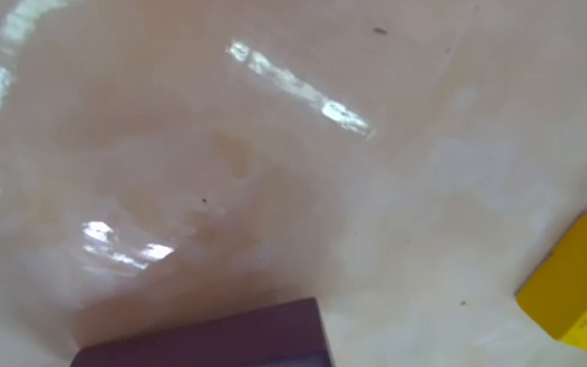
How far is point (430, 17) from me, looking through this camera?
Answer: Maybe 86 millimeters.
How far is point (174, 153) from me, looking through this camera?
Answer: Maybe 81 millimeters.
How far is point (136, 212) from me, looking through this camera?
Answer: Maybe 83 millimeters.
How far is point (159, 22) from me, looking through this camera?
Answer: Maybe 69 millimeters.
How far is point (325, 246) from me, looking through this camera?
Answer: Maybe 104 millimeters.
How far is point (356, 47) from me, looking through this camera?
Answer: Maybe 84 millimeters.
